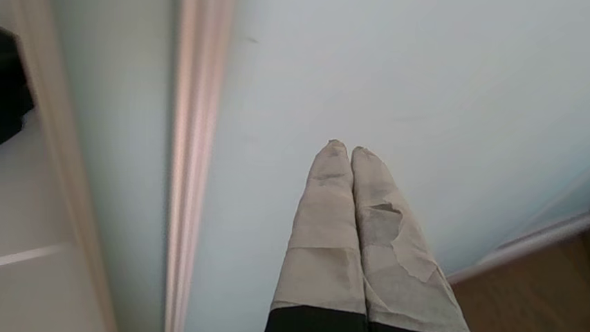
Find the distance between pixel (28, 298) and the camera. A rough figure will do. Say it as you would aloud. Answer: thirty-five inches
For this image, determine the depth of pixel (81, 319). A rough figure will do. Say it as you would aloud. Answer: thirty-six inches
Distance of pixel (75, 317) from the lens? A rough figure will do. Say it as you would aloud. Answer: thirty-six inches
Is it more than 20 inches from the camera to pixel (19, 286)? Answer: yes
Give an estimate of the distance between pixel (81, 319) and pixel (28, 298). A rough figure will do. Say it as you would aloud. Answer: four inches
